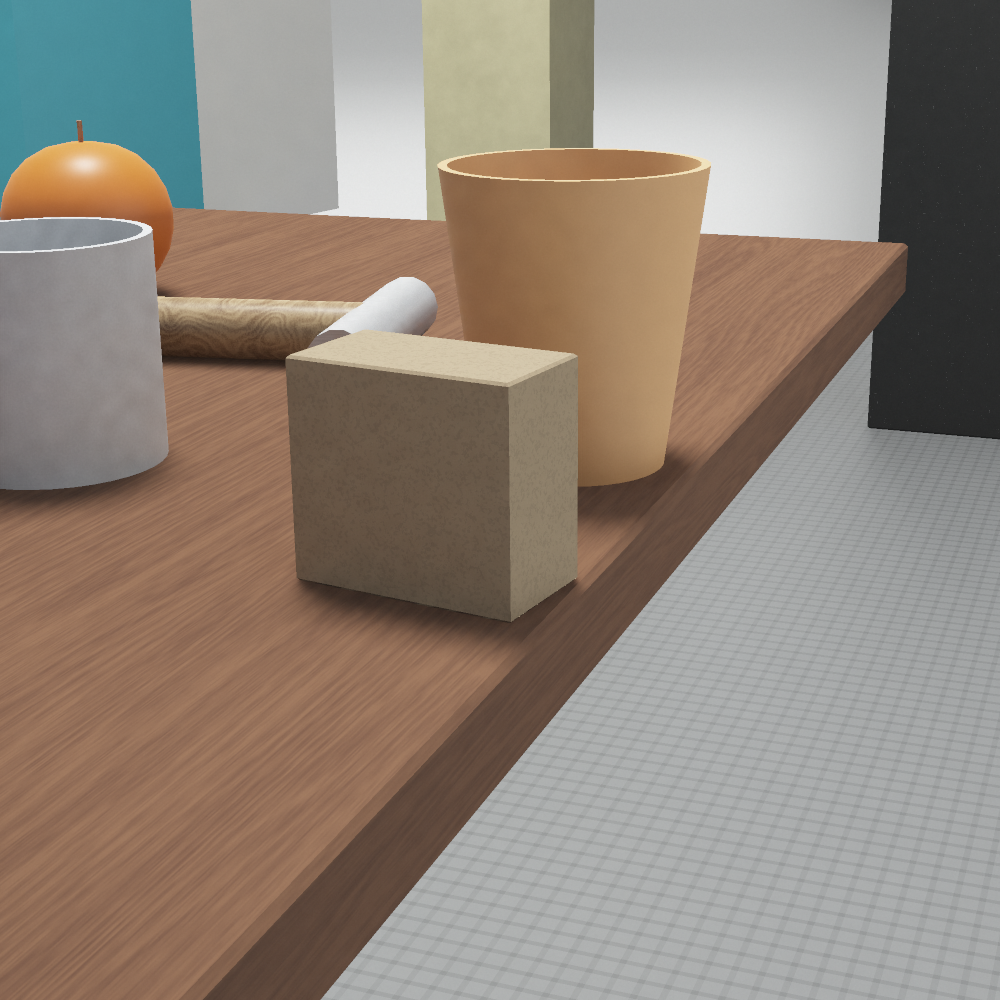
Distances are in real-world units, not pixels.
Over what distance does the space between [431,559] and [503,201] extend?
0.416 feet

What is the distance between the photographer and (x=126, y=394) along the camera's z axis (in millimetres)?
551

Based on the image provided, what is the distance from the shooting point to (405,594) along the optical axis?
44.7 cm

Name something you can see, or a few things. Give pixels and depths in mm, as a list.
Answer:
- cup (584, 279): 513 mm

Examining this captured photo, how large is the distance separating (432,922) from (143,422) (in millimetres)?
1159

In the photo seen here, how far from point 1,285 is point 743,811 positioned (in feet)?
4.706

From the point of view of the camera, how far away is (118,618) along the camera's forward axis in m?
0.439

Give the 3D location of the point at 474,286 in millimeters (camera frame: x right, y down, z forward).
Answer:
(-8, -67, 531)

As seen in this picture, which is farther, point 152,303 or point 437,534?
point 152,303

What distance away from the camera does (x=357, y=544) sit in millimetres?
450

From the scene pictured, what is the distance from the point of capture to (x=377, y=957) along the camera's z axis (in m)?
1.579

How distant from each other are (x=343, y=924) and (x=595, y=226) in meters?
0.246

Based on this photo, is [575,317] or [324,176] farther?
[324,176]

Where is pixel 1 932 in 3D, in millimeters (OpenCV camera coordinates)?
(-88, 76, 299)

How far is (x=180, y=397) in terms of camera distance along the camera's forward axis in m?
0.656

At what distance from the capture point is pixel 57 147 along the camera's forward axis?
0.817 meters

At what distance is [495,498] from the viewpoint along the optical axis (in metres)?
0.424

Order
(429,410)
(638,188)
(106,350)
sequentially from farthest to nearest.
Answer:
1. (106,350)
2. (638,188)
3. (429,410)
